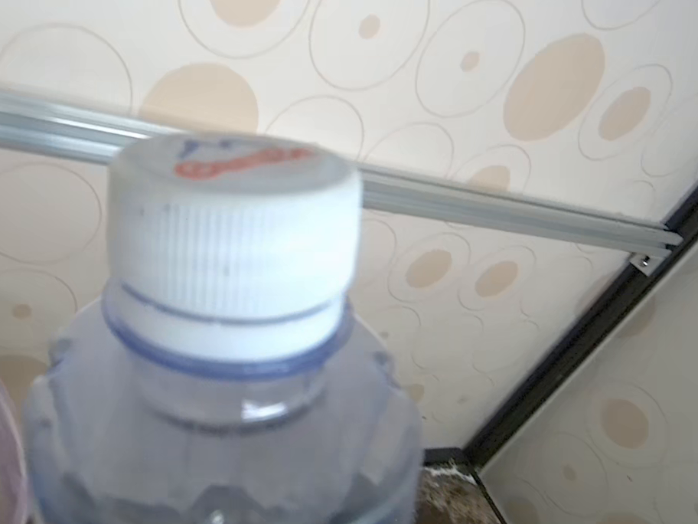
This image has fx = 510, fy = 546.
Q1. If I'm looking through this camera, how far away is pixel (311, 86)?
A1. 0.43 meters.

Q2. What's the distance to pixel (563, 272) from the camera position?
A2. 0.78 meters.

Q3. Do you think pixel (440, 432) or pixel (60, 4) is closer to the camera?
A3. Pixel (60, 4).

